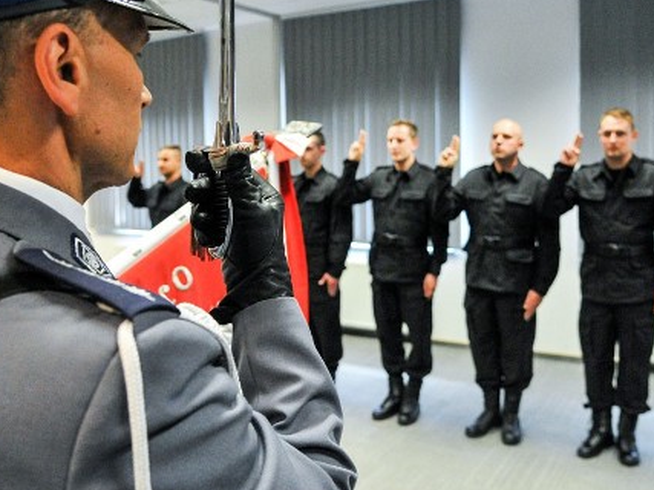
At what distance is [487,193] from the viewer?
342 centimetres

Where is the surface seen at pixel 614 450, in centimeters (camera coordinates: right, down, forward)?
(137, 98, 306)

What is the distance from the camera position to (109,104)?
586mm

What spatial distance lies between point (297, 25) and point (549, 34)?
7.04 ft

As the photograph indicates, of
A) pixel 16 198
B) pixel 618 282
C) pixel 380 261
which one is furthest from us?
pixel 380 261

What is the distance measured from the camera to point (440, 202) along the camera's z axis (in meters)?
3.56

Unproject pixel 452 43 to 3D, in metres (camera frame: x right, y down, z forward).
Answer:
(0.94, -1.51, 4.75)

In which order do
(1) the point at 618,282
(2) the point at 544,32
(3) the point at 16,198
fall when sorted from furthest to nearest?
(2) the point at 544,32 → (1) the point at 618,282 → (3) the point at 16,198

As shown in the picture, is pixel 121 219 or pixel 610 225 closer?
pixel 610 225

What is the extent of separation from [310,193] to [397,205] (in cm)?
62

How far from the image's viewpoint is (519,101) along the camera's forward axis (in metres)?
4.61

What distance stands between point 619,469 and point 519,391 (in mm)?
591

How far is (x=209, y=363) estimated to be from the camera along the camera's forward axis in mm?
517

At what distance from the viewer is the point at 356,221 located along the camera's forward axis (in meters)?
5.38

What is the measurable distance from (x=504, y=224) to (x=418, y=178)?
2.04 feet

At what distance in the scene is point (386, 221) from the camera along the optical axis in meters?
3.77

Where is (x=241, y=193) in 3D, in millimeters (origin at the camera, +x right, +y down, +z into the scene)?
(-108, -66, 835)

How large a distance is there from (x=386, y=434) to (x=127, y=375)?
3131 mm

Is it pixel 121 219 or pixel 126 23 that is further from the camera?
pixel 121 219

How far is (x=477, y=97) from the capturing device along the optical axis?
15.6ft

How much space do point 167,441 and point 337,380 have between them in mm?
3929

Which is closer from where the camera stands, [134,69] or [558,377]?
[134,69]

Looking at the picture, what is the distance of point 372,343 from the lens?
519 centimetres
